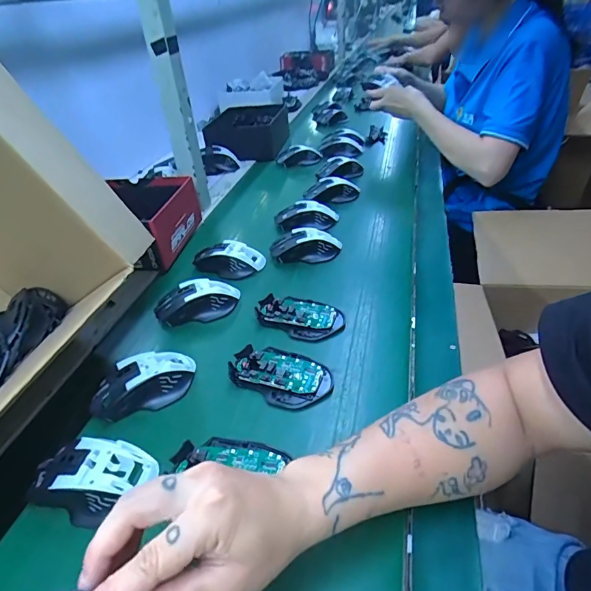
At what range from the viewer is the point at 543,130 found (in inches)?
33.01

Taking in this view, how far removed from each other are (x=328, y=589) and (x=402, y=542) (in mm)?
70

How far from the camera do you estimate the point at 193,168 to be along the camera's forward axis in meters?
0.781

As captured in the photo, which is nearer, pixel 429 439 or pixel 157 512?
pixel 157 512

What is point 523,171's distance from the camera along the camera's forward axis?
0.904 m

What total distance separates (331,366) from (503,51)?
0.772 meters

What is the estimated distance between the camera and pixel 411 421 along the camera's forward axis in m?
0.331

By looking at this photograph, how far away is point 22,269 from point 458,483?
54.7 cm

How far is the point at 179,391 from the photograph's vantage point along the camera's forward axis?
0.466 metres

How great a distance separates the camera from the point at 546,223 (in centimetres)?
79.8

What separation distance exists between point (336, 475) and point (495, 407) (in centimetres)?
13.8

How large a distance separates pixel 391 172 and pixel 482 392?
0.719m

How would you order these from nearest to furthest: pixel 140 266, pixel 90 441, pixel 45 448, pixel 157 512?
pixel 157 512
pixel 90 441
pixel 45 448
pixel 140 266

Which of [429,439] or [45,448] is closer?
[429,439]

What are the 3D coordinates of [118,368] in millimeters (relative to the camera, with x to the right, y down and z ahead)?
(-198, 81, 466)

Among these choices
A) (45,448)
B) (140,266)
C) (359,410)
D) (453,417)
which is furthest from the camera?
(140,266)

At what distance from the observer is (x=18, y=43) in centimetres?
78.3

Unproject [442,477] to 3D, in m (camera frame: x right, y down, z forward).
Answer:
(0.109, 0.135, 0.309)

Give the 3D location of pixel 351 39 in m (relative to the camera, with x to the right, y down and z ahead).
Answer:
(0.313, -1.419, 2.314)

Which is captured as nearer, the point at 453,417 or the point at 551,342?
the point at 551,342

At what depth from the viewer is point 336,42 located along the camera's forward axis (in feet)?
7.436

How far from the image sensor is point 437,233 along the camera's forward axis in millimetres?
693

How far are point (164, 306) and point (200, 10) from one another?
1.153m
